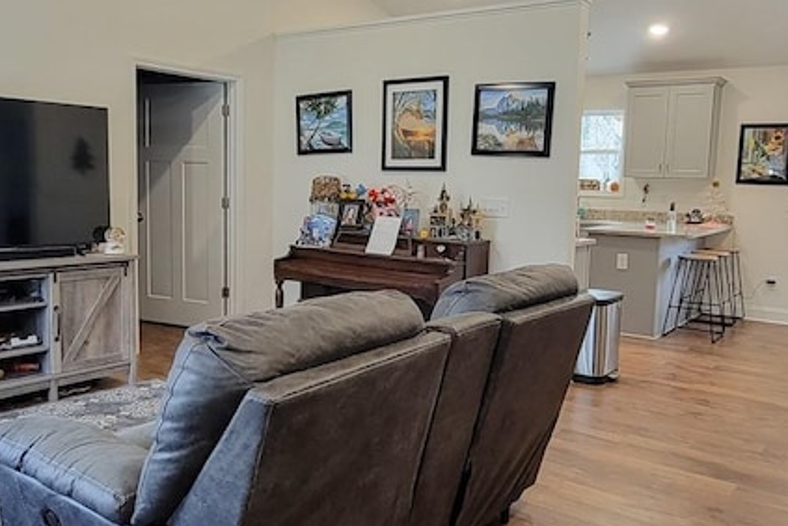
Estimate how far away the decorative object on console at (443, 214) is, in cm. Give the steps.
Edge pixels: (444, 184), (444, 238)
Actual span ≈ 37.4 cm
Span in the image = 238 − 184 = 54 px
Focal length ≈ 710 px
Depth = focal length × actual span / span in the image = 710 × 37.4 / 54 = 491.7 cm
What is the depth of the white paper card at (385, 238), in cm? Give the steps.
Edge pixels: (390, 215), (378, 255)
Actual span ≈ 29.7 cm
Span in the image = √((390 − 378)² + (255 − 215)²) = 42 px
Depth = focal length × actual span / span in the image = 710 × 29.7 / 42 = 502.1 cm
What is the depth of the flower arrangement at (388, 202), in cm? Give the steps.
Edge pixels: (366, 200), (406, 200)
Actual span ≈ 28.9 cm
Span in the image = 406 − 366 = 40 px
Depth = focal length × actual span / span in the image = 710 × 28.9 / 40 = 513.0 cm
